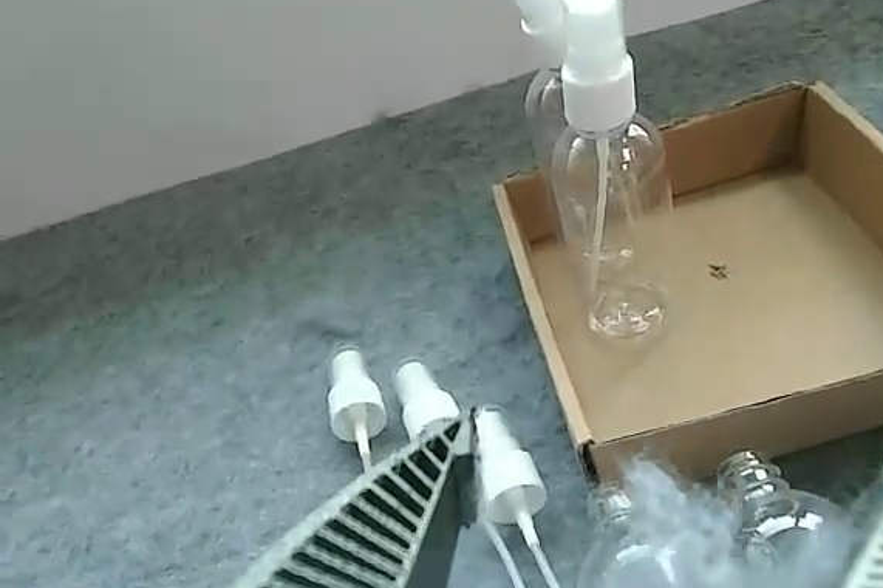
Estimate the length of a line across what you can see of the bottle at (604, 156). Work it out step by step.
True span: about 3.7 cm
Edge pixels: (552, 165), (664, 148)
Apparent span = sqrt((664 - 552)^2 + (165 - 148)^2) = 113 px
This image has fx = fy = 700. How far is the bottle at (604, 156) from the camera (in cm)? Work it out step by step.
Distance = focal length * true span / apparent span = 700 * 3.7 / 113 = 22.9 cm
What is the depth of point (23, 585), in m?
0.28
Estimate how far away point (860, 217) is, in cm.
29.4
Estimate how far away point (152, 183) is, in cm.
46.9
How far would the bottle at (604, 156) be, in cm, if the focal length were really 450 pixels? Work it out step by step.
Distance = focal length * true span / apparent span = 450 * 3.7 / 113 = 14.7 cm
